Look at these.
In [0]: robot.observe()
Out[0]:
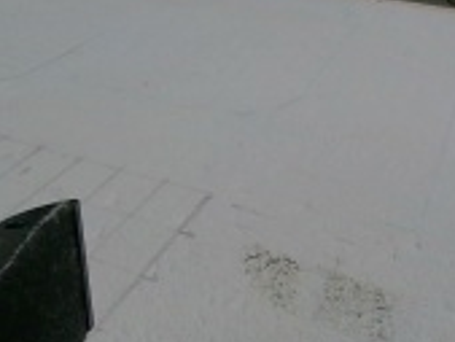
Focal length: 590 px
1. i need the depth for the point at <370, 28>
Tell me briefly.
About 367 millimetres from the camera.
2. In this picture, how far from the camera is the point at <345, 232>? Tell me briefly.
Estimated at 198 millimetres.
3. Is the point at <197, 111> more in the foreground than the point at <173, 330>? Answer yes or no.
no
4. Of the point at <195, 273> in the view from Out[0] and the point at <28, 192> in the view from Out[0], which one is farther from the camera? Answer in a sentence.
The point at <28, 192> in the view from Out[0] is further away.
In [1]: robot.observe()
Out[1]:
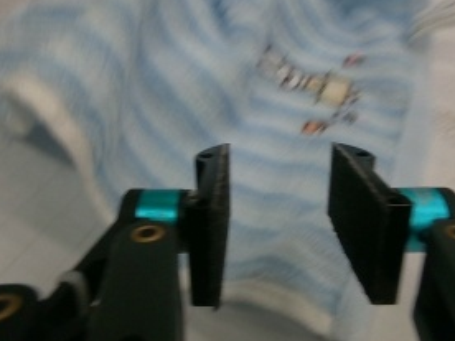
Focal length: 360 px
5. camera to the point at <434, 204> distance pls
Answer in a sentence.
The depth is 74 millimetres.
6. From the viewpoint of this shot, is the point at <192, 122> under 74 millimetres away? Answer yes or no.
no
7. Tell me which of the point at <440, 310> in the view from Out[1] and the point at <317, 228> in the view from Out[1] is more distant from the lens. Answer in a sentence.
The more distant is the point at <317, 228> in the view from Out[1].
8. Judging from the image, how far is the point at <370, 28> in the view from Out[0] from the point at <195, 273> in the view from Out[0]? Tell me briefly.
Just about 242 millimetres.
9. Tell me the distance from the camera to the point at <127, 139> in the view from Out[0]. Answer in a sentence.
That's 253 millimetres.
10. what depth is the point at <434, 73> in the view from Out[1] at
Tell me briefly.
About 203 millimetres from the camera.
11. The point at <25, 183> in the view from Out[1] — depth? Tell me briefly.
180 millimetres, roughly.
